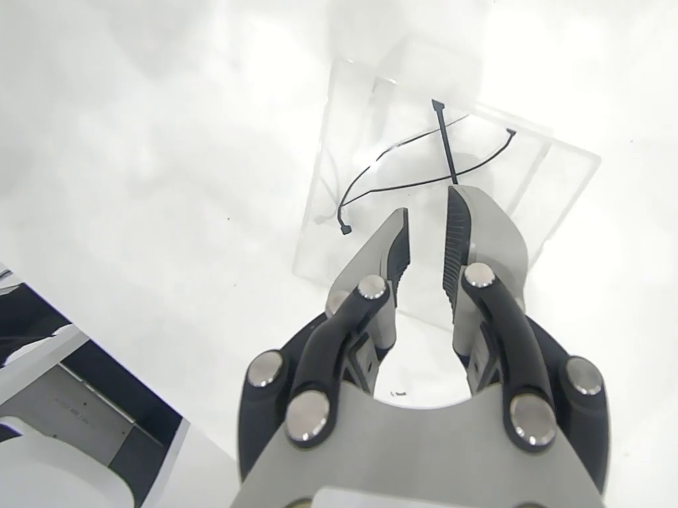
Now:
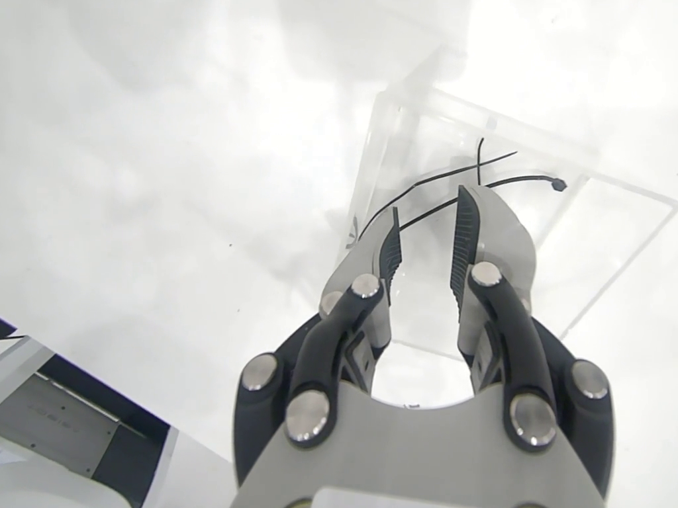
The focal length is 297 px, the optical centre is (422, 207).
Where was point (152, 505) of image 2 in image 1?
[153, 503]
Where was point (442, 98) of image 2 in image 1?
[405, 73]
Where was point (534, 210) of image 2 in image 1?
[499, 179]
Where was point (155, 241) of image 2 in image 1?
[164, 215]
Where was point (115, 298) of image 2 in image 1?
[130, 272]
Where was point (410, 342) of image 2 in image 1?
hidden
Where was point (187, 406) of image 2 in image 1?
[189, 387]
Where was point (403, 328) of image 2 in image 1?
hidden
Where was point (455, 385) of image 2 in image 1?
[436, 365]
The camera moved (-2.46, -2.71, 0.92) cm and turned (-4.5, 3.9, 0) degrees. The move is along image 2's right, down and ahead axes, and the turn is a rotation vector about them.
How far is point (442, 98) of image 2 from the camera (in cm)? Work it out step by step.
In image 1: (405, 73)
Lens distortion: small
Corrected for the turn = (405, 73) rotated by (4.5, -3.9, 0) degrees = (383, 43)
Parallax in x = 383 - 442 = -59 px
Pixels from centre = 383 - 422 = -39 px
Depth = (focal length * move right - pixels from centre * move ahead) / parallax = (297 * (-2.46) - (-39) * 0.92) / (-59) = (-730.62 - (-35.88)) / (-59) = -694.74 / (-59) = 11.8 cm
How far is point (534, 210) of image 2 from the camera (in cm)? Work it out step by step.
In image 1: (499, 179)
Lens distortion: small
Corrected for the turn = (499, 179) rotated by (4.5, -3.9, 0) degrees = (478, 156)
Parallax in x = 478 - 534 = -56 px
Pixels from centre = 478 - 422 = 56 px
Depth = (focal length * move right - pixels from centre * move ahead) / parallax = (297 * (-2.46) - 56 * 0.92) / (-56) = (-730.62 - 51.52) / (-56) = -782.14 / (-56) = 14.0 cm
